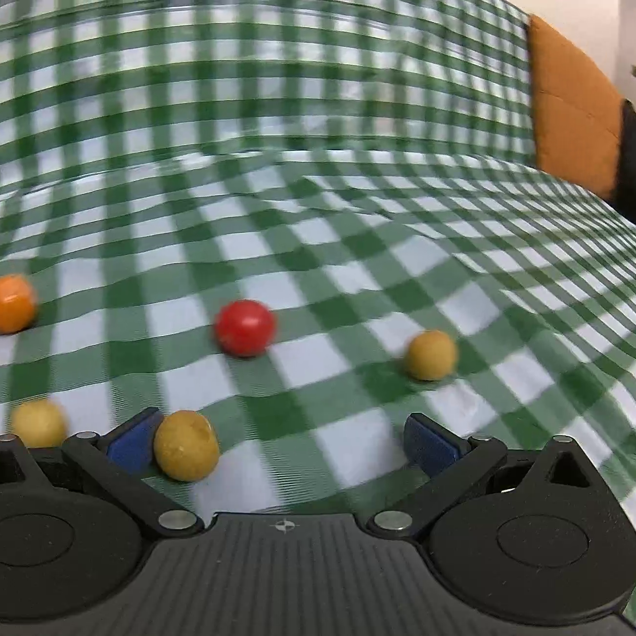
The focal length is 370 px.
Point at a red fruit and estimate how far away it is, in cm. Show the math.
Position in the image: (245, 327)
Edges: (213, 328), (276, 328)
Span in the image = 276 - 213 = 63 px
Physical span: about 3.1 cm
Distance = focal length * physical span / span in the image = 370 * 3.1 / 63 = 18.2 cm
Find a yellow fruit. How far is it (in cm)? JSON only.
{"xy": [187, 453], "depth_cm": 11.9}
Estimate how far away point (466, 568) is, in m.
0.041
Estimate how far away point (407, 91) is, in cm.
46.7
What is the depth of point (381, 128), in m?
0.486
